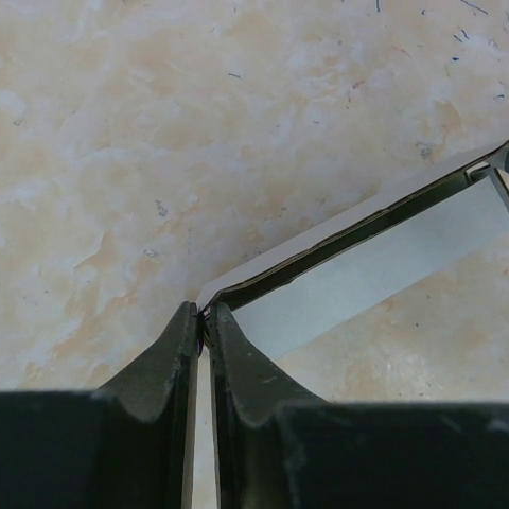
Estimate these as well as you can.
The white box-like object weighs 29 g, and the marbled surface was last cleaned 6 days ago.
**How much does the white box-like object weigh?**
29 g

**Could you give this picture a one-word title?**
Grasp

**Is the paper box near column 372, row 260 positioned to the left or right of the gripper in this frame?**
Right.

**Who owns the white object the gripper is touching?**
I can't tell from the photo who owns it.

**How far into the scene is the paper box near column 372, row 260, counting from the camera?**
167 mm.

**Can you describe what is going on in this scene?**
A dark two-fingered gripper reaches in from the bottom of the view, with its tips at the corner of a long white box-like object. The object lies at an angle on a cream and tan marbled surface, which has scattered dark marks and specks.

